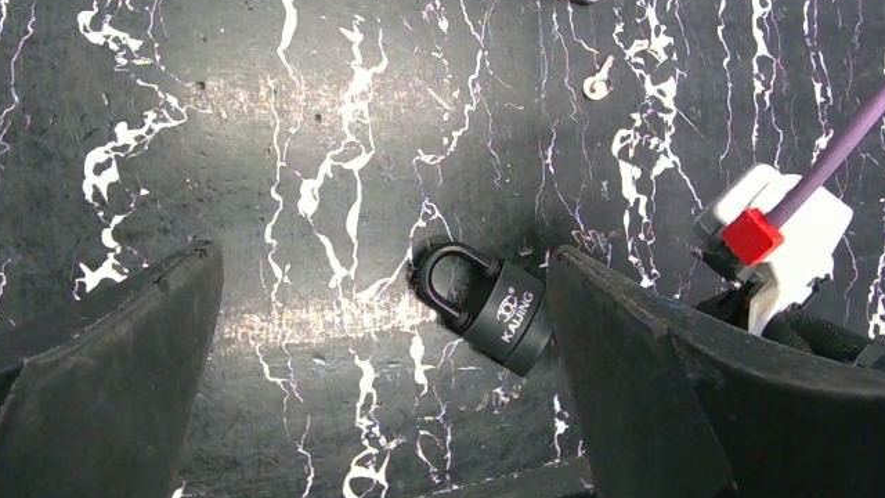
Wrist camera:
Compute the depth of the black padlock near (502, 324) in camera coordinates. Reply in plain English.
The black padlock near (502, 324) lies at roughly 34.3 cm from the camera.
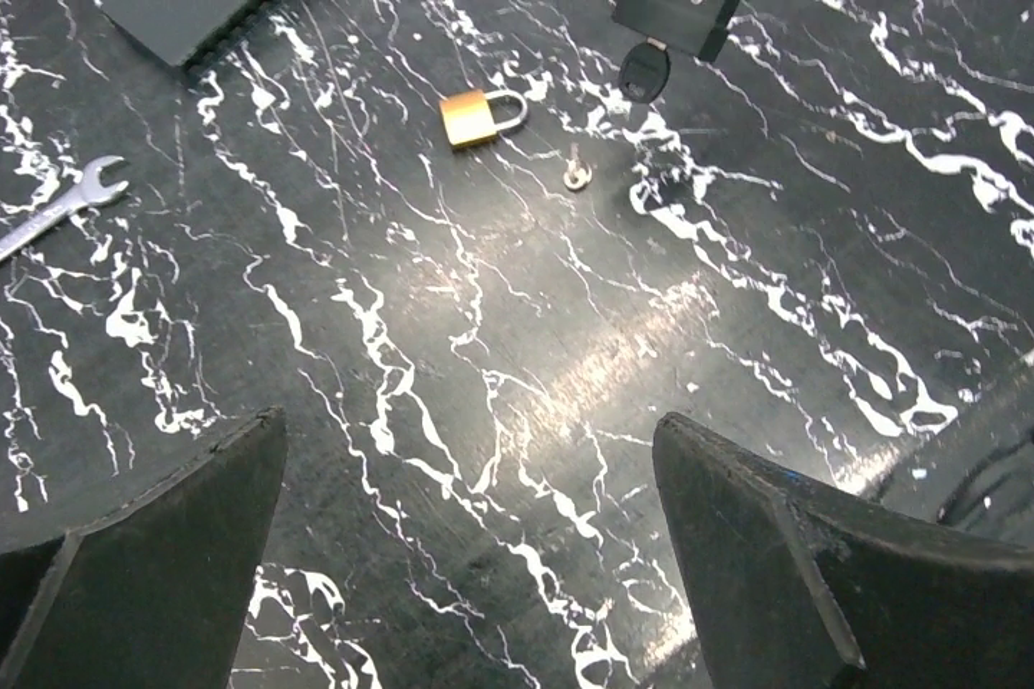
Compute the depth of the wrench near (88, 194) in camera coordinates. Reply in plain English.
The wrench near (88, 194) lies at roughly 43.9 cm from the camera.
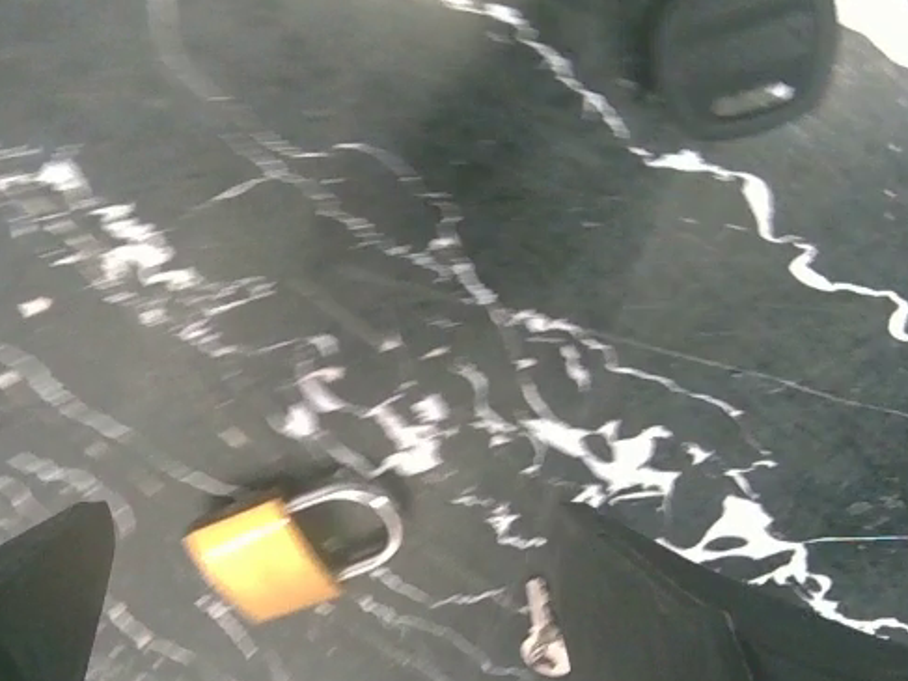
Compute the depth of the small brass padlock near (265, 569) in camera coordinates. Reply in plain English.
The small brass padlock near (265, 569) lies at roughly 22.1 cm from the camera.
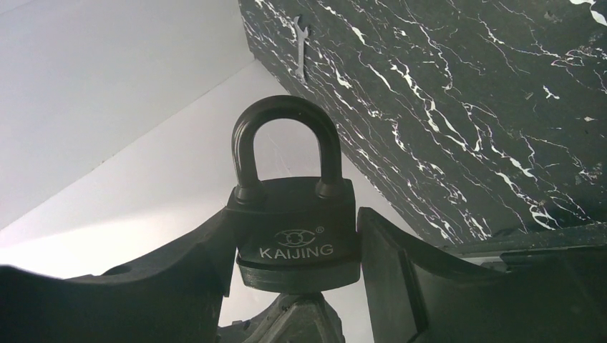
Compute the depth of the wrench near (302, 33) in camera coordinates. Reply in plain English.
The wrench near (302, 33) lies at roughly 54.8 cm from the camera.
